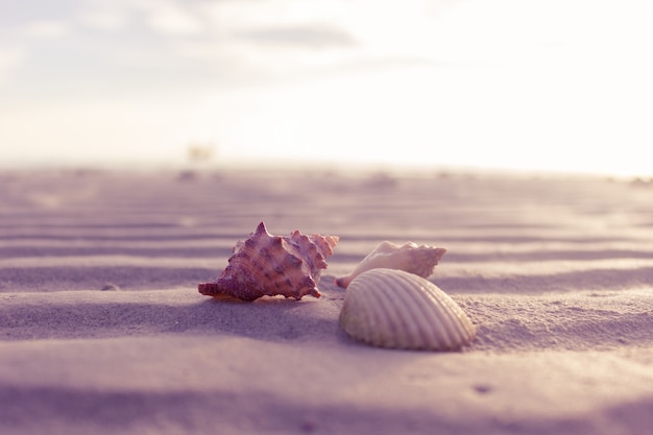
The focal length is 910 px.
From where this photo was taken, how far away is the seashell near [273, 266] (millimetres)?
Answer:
377 mm
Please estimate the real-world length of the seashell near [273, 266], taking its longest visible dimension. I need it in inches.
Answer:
2.4 in
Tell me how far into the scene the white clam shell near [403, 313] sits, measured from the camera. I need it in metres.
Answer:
0.332 m
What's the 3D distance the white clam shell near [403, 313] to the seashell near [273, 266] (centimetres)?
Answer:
6.9 cm
